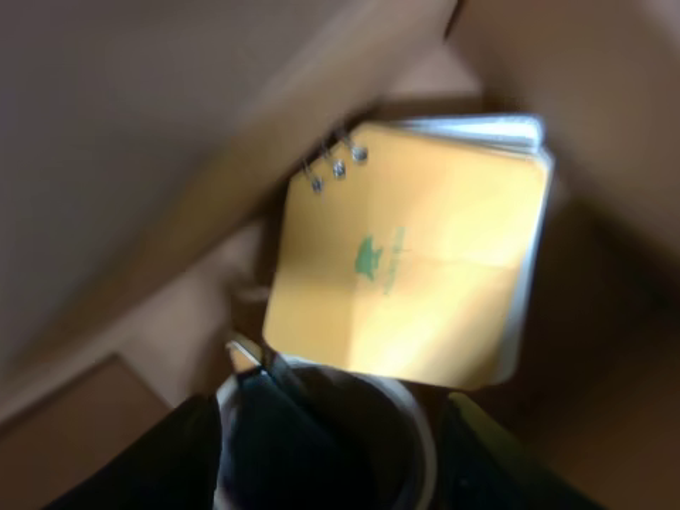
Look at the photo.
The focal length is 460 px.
The camera's distance to the surface at 247,461 is greater than its distance to the surface at 465,24 by 1.2in.
The distance separating the surface at 465,24 and the surface at 247,461 is roughly 6.7in.
By my estimate, the surface at 367,95 is 6.2in from the camera.
Relative to the camera, the surface at 507,99 sits at a depth of 6.2in.
Seen from the camera, the surface at 180,31 lies at a depth of 6.8in.
